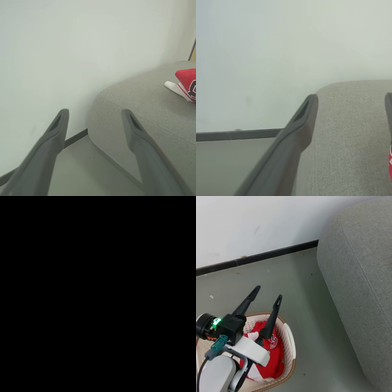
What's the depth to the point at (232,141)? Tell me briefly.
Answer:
The point at (232,141) sits about 75.2 centimetres away.
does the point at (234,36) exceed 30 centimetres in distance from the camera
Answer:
yes
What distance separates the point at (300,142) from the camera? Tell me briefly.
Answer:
8.6 centimetres.
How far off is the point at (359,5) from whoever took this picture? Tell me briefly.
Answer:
The point at (359,5) sits about 39.2 centimetres away.
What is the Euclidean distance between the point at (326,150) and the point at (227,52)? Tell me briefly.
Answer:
They're about 40.2 centimetres apart.
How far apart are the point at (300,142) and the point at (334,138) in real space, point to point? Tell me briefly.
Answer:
approx 20.3 centimetres
